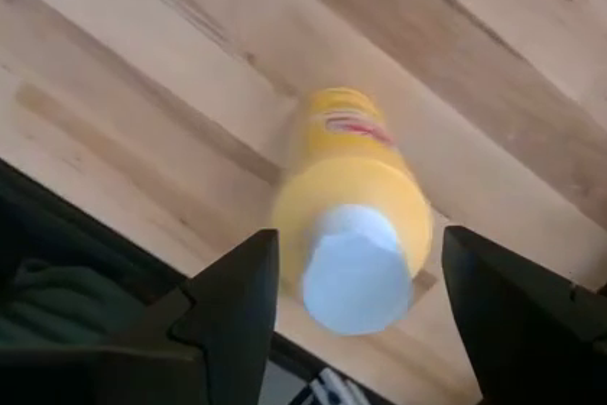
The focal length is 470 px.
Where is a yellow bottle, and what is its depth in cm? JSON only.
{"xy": [351, 211], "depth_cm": 11.7}
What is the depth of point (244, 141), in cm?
27.1
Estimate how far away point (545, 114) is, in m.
0.266
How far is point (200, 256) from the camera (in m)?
0.295
